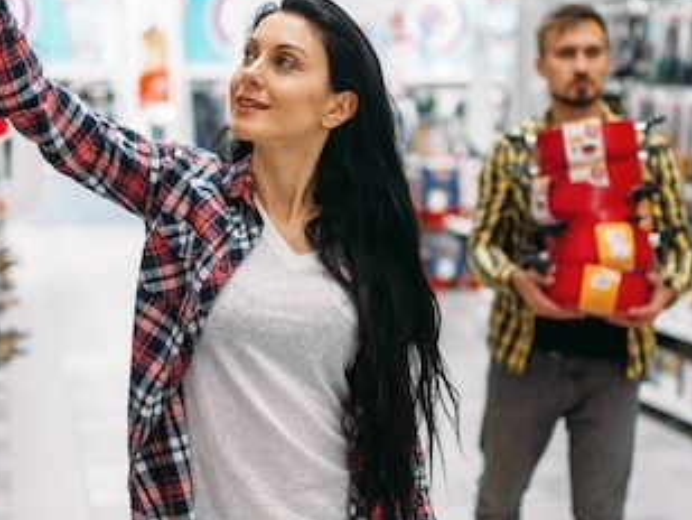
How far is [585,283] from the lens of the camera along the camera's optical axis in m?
3.40

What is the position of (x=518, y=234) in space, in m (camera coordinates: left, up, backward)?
(-0.51, 0.08, -3.80)

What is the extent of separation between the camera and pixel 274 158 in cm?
206

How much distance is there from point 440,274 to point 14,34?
969 cm

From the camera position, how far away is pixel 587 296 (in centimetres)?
340

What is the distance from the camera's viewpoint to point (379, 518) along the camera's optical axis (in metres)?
1.99

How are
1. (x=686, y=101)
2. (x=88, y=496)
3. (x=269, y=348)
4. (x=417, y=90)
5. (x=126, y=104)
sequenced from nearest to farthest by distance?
(x=269, y=348) → (x=88, y=496) → (x=686, y=101) → (x=417, y=90) → (x=126, y=104)

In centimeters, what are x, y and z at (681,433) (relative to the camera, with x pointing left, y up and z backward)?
(-173, -89, -664)

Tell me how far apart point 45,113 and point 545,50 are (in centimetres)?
212

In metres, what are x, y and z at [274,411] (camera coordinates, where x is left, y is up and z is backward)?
(0.11, -0.23, -1.96)

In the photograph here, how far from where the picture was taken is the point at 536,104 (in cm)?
742

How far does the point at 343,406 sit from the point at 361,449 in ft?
0.23

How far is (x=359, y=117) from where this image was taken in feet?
6.97

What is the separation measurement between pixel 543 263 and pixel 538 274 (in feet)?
0.19

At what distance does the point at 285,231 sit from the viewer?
204 centimetres

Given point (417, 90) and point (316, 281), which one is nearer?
point (316, 281)

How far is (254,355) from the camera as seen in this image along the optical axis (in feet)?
6.36

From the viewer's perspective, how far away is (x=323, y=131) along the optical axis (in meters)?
2.11

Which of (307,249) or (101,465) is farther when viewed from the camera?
(101,465)

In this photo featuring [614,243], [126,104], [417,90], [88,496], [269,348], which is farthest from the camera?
[126,104]

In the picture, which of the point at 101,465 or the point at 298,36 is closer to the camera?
the point at 298,36

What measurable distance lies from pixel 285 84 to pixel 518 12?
593 centimetres

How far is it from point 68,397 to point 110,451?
122 centimetres
